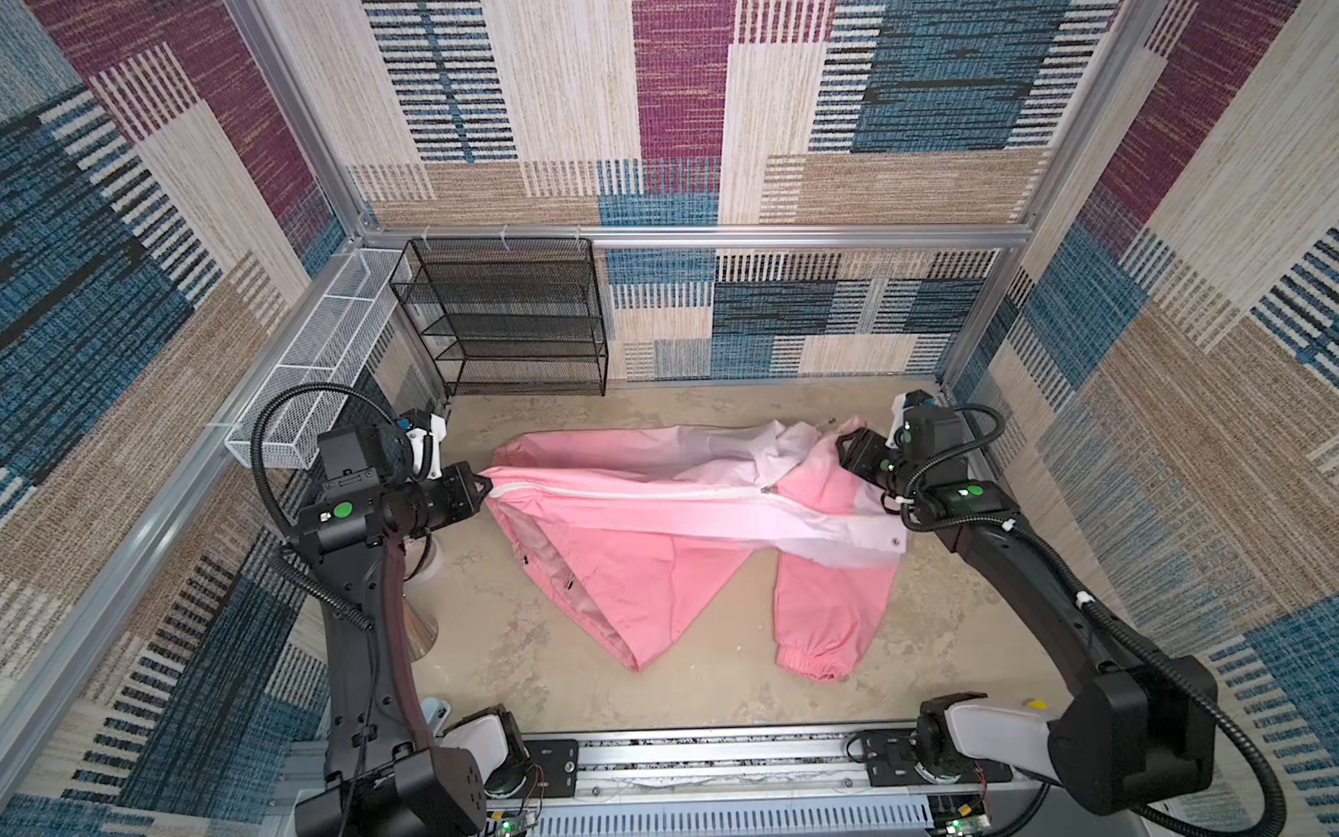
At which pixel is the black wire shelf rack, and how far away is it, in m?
(498, 317), 1.119 m
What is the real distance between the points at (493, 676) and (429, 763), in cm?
49.4
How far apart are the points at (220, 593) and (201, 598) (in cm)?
2.7
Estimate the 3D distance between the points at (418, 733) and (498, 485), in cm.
38.0
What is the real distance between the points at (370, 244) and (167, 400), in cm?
46.2
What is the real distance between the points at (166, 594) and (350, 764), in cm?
40.7
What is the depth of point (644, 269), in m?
1.04
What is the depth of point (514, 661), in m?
0.85
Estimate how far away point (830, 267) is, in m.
1.05
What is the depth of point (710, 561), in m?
0.94
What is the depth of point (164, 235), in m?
0.59
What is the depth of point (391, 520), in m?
0.49
